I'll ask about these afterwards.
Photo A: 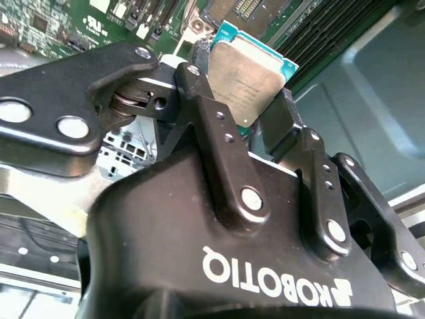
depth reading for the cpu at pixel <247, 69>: 14.9 centimeters
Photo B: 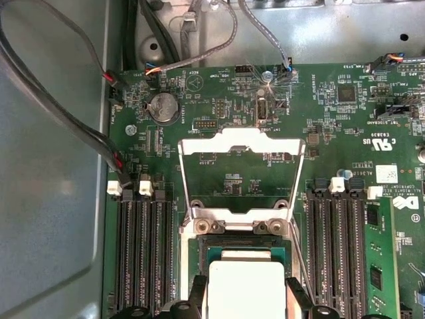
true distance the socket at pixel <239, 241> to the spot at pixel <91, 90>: 13.0 centimeters
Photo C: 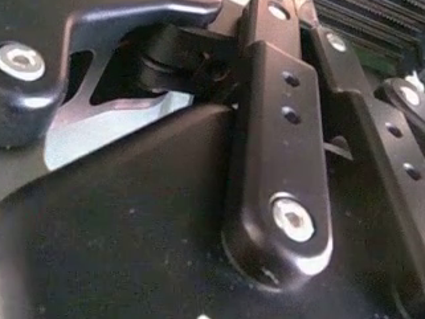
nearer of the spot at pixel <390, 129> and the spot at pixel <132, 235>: the spot at pixel <132, 235>
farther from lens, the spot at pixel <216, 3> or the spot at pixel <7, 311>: the spot at pixel <216, 3>
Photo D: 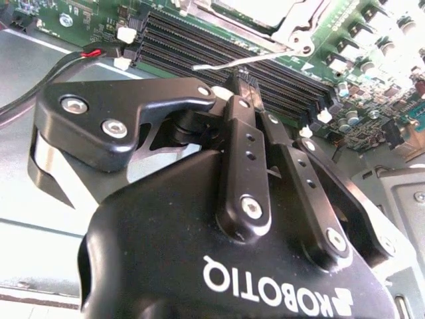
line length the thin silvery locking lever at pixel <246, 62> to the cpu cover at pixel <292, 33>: 3.0 centimeters
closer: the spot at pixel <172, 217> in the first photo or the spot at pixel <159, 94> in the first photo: the spot at pixel <172, 217> in the first photo
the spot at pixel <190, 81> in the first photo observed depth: 11.2 centimeters
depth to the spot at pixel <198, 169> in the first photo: 8.0 centimeters
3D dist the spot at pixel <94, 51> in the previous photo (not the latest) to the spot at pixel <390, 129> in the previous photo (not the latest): 6.2 centimeters
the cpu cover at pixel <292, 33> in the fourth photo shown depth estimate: 14.8 centimeters
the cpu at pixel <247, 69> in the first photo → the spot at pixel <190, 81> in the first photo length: 5.1 centimeters
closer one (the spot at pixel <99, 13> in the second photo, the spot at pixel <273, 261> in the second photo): the spot at pixel <273, 261> in the second photo
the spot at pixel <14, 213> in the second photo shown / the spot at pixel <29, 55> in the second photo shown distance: 6.9 centimeters
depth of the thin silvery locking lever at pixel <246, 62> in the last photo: 16.1 centimeters
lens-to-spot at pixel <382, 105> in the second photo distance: 17.4 centimeters
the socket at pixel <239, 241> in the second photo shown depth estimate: 15.4 centimeters
